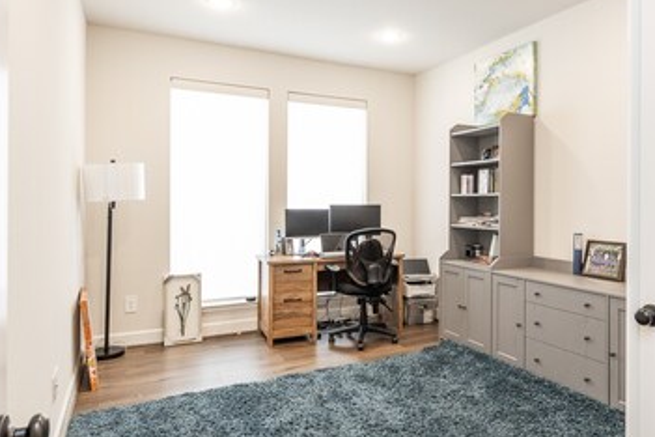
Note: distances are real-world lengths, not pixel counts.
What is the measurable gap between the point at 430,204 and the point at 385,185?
553 mm

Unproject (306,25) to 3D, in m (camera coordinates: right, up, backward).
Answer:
(-0.14, 1.62, -3.99)

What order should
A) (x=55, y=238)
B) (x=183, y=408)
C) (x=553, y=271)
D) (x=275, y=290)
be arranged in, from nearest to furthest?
(x=55, y=238) → (x=183, y=408) → (x=553, y=271) → (x=275, y=290)

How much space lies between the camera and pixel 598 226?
323 cm

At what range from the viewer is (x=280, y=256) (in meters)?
4.52

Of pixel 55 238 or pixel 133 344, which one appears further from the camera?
pixel 133 344

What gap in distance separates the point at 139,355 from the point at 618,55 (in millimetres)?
4313

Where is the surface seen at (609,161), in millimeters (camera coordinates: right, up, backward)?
(2012, 406, -3133)

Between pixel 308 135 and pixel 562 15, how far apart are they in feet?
8.65

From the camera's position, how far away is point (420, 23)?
3840mm

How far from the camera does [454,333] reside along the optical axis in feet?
13.5

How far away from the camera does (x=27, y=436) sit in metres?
0.85

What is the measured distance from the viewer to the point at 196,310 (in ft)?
14.9

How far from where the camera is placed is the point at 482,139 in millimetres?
4340

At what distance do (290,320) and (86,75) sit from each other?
270 centimetres

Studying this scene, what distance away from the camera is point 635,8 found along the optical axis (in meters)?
1.30

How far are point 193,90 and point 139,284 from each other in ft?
5.94

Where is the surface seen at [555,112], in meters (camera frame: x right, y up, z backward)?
(1.85, 0.85, -3.60)

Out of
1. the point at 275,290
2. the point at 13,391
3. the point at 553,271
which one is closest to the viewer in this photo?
the point at 13,391

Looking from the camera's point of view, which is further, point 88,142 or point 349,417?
point 88,142

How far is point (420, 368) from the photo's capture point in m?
3.49

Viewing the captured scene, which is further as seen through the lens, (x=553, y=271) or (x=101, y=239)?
(x=101, y=239)

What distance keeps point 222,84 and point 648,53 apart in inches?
157
